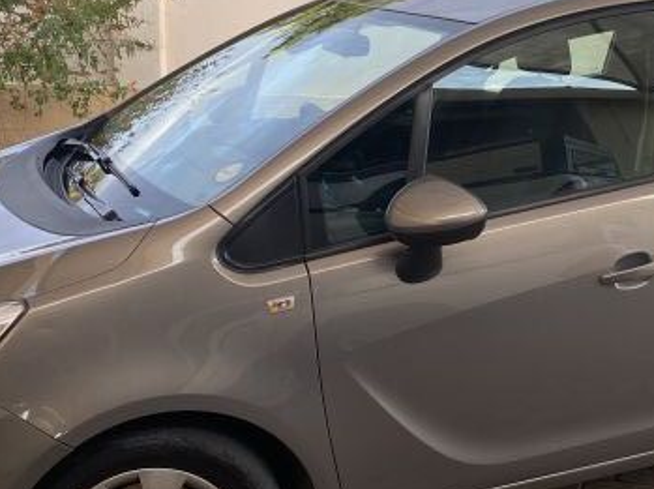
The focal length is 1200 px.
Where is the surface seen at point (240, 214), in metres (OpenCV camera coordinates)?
(-0.21, -0.08, 2.99)

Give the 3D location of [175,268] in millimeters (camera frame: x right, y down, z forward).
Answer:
(-363, 56, 2923)

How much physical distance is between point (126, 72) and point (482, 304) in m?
7.13

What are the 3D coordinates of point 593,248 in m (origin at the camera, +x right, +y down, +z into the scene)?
(0.73, 0.01, 3.24)

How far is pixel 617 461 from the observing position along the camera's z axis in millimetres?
3476

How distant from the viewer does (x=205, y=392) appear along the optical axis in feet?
9.51

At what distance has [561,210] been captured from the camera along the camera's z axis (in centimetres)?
325

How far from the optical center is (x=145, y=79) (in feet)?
32.2

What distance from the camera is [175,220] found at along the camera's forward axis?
3.01m

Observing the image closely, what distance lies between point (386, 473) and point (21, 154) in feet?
5.52

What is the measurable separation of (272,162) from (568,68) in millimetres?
934

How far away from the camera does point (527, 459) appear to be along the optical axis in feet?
11.0

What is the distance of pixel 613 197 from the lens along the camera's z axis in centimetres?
330

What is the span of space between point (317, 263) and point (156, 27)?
7056 millimetres

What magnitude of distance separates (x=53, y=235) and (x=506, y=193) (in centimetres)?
119

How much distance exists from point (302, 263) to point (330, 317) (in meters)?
0.15

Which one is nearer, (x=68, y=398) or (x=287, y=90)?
(x=68, y=398)

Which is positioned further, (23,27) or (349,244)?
(23,27)

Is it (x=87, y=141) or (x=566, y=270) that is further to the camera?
(x=87, y=141)

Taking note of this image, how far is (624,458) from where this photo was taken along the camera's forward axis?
3.48 m

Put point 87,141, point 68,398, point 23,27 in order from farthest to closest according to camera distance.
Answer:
point 23,27, point 87,141, point 68,398

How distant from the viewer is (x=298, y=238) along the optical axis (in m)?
3.02

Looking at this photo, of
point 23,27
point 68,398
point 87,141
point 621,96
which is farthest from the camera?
point 23,27
